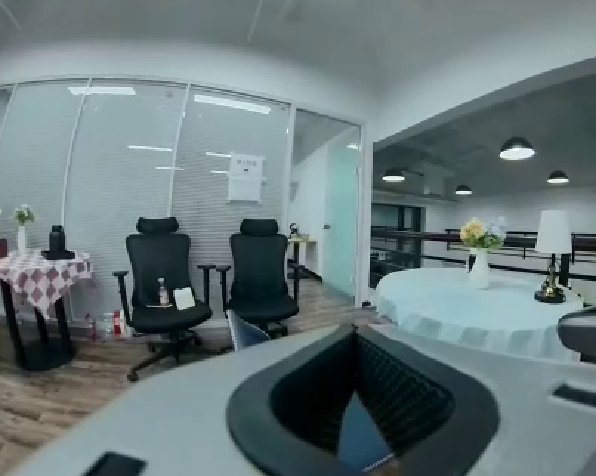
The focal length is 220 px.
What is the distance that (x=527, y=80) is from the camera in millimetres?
830

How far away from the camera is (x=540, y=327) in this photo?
0.401m

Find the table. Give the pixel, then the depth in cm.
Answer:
(476, 297), 72.7 cm

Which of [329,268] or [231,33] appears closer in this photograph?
[231,33]

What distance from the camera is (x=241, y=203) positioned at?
2.198m

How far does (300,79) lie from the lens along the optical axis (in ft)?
7.458

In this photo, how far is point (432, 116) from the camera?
68.44 inches

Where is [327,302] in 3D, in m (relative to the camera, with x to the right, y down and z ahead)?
(0.378, 0.877, 2.976)

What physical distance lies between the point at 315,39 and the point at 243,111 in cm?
142.7

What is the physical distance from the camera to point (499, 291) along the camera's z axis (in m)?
0.749

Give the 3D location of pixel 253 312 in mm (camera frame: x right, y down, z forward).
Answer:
(-309, 505, 1528)

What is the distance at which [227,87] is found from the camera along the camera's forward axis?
79.66 inches

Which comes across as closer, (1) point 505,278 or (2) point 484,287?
(2) point 484,287

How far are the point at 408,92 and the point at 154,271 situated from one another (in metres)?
3.061

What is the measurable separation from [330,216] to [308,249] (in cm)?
135.4

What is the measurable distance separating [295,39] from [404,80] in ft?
4.754

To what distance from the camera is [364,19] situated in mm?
1914

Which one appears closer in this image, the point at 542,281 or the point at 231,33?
the point at 542,281
